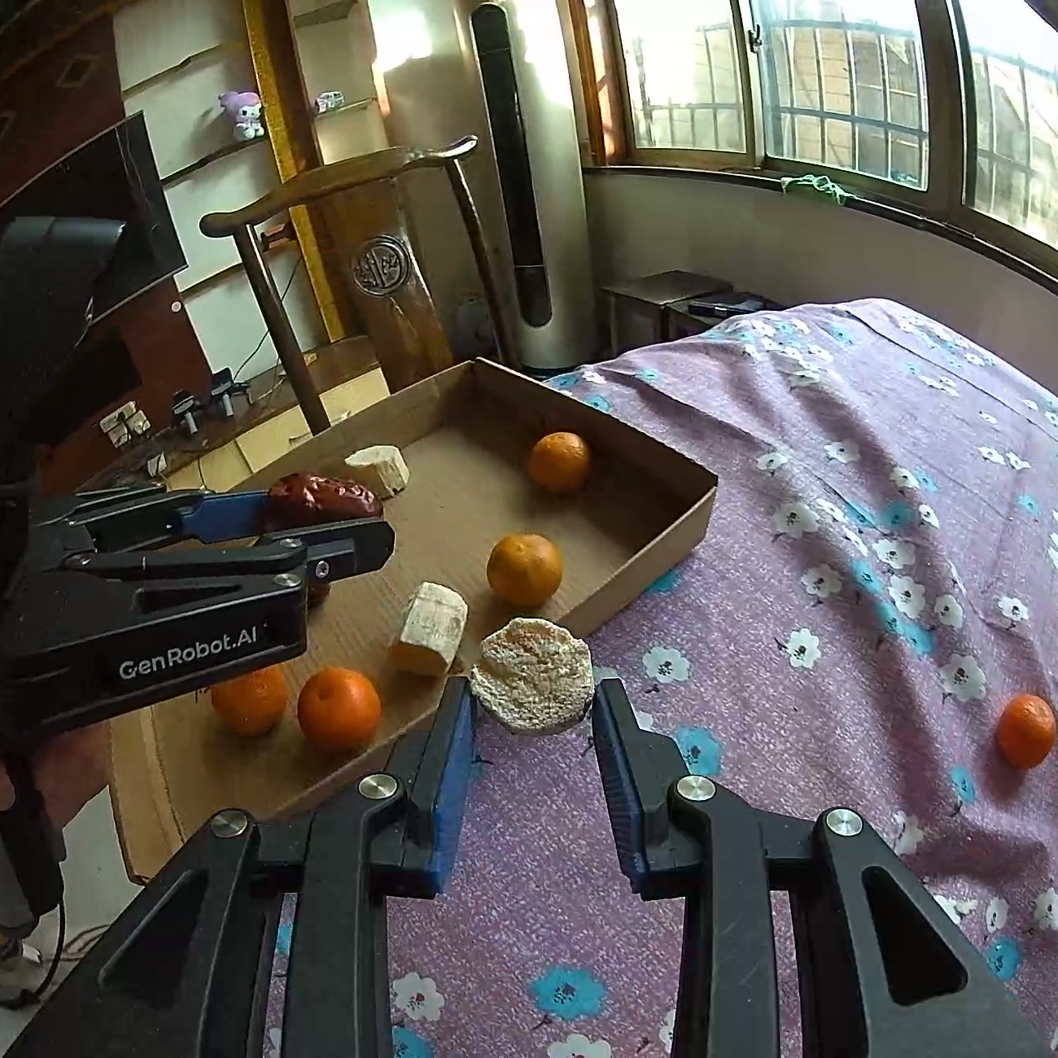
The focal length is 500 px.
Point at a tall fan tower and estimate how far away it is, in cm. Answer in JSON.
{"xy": [521, 203], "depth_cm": 146.7}
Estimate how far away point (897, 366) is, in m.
0.379
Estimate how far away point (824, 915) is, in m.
0.052
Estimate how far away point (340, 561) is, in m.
0.150
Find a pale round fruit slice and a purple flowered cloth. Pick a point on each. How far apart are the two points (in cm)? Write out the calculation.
Pale round fruit slice: pixel (535, 672), depth ≈ 11.6 cm
Purple flowered cloth: pixel (863, 570), depth ≈ 21.2 cm
Offset in the image plane ≈ 16.9 cm
Depth offset = 21.2 − 11.6 = 9.6 cm
Total distance = √(offset in the image plane² + depth offset²) = √(16.9² + 9.6²) = 19.4 cm
